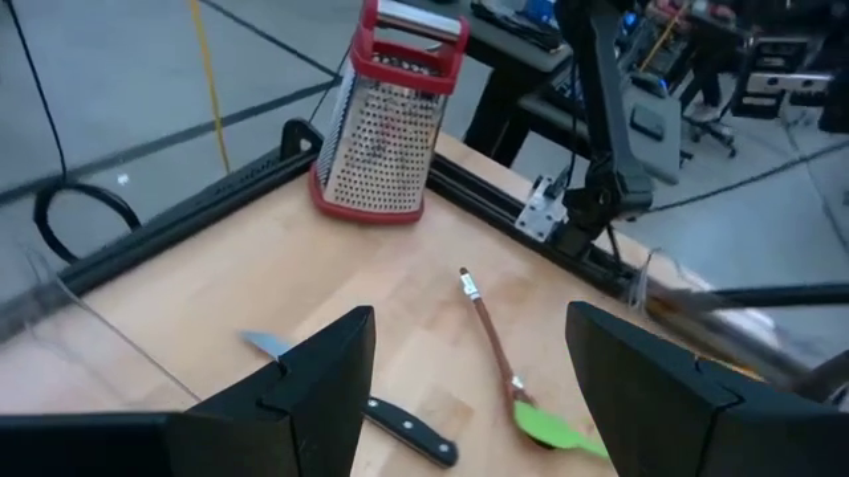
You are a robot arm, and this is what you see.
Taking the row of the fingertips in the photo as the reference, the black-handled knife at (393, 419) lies below it.
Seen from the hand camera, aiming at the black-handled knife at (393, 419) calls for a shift down.
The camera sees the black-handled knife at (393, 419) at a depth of 36.9 centimeters.
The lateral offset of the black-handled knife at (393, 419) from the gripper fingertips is 4.1 centimeters to the left.
